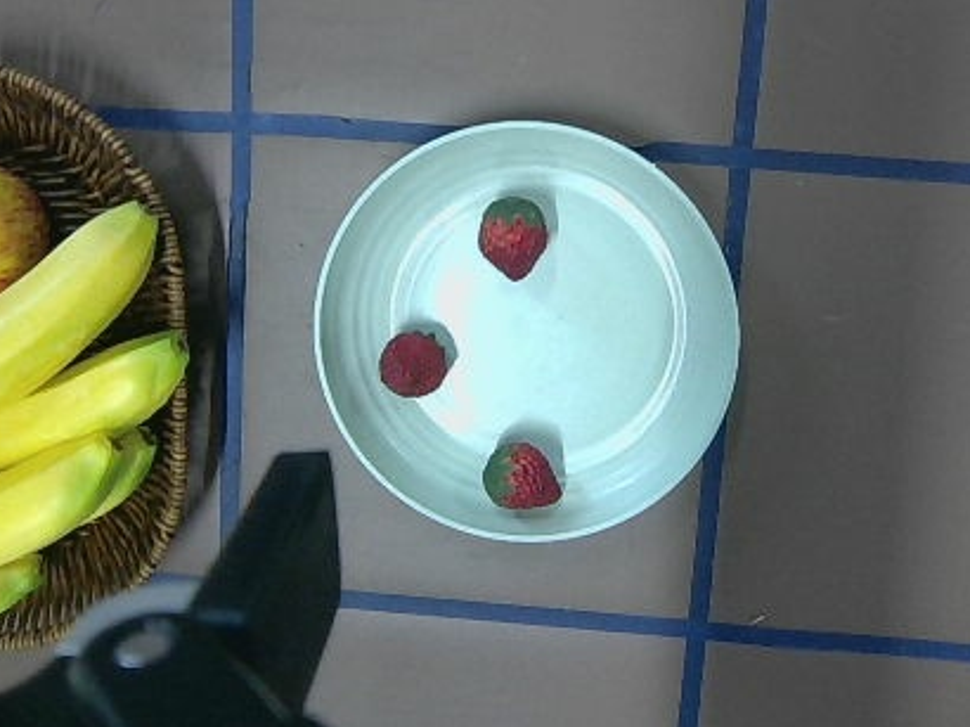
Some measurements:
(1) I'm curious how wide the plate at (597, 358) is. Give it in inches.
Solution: 7.6 inches
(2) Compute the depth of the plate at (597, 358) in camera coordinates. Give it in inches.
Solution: 20.7 inches
